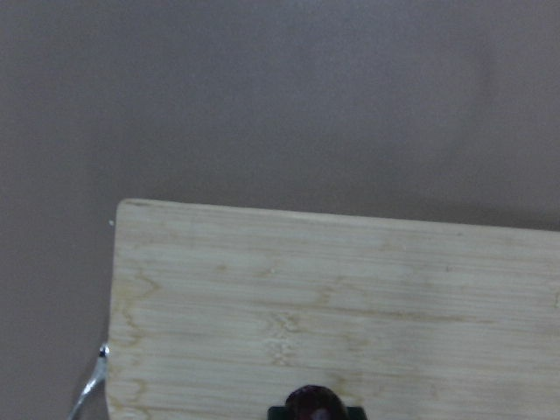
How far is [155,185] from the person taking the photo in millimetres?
182

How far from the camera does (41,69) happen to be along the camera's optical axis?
181mm

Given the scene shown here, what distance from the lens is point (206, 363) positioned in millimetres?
161

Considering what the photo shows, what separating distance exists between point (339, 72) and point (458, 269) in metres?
0.10

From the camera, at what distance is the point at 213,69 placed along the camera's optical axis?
182 mm

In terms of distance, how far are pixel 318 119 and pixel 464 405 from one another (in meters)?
0.13

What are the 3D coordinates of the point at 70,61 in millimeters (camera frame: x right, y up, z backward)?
(-95, 66, -181)

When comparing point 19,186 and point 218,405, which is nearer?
point 218,405

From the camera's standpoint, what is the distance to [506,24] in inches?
7.16

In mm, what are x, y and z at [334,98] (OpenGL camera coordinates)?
(24, 50, -182)

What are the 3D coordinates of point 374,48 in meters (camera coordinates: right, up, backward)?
(0.042, 0.072, -0.182)

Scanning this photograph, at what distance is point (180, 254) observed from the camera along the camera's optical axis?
0.16 m

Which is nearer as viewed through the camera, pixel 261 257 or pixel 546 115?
pixel 261 257

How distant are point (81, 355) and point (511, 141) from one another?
217mm

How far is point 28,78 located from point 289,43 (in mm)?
118

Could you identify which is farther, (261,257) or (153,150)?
(153,150)

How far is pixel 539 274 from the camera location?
0.543 feet

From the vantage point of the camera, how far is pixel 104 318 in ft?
0.60

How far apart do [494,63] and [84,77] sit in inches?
7.28

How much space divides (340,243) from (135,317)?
87mm

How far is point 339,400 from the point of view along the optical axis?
15.0cm
